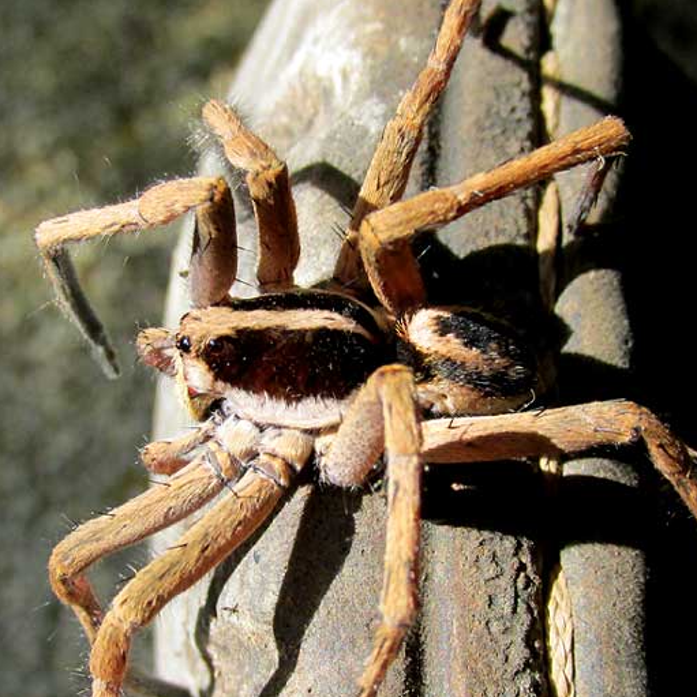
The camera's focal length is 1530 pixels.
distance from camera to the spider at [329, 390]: 7.6 centimeters
